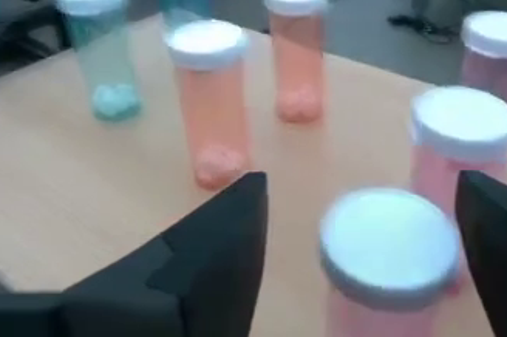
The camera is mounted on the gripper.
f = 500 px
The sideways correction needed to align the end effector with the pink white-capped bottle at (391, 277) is 0.4 cm to the right.
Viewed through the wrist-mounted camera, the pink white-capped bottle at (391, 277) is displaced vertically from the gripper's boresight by 0.7 cm down.
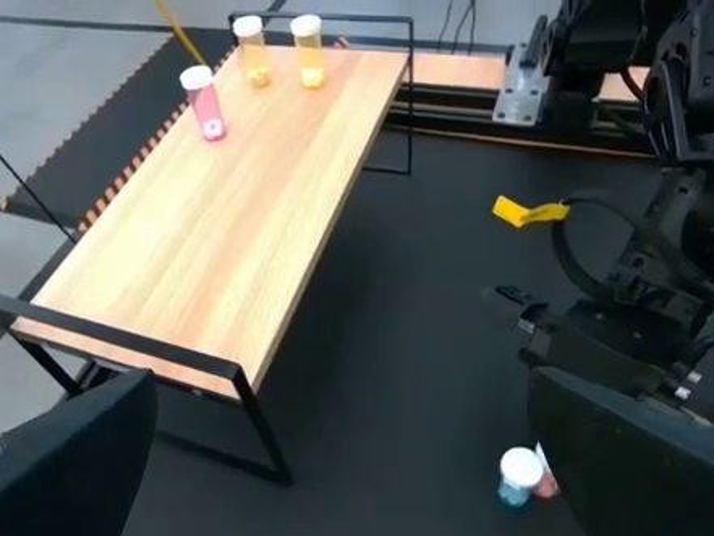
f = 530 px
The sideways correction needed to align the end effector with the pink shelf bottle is 9.6 cm to the left.
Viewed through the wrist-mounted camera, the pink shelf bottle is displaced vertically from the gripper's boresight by 6.1 cm up.
